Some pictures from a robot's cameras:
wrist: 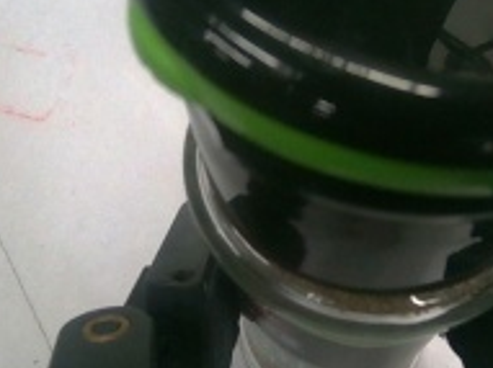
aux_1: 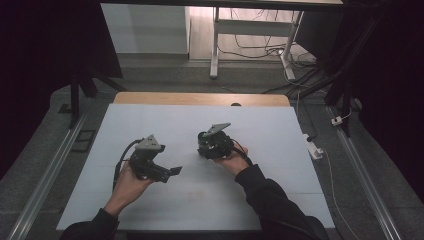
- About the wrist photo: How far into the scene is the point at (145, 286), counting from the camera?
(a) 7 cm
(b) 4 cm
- a
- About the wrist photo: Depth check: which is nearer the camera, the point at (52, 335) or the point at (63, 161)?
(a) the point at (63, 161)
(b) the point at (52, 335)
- b
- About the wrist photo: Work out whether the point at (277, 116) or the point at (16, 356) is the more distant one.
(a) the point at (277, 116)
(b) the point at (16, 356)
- b
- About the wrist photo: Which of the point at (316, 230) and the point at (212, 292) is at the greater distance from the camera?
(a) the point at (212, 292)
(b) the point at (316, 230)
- a
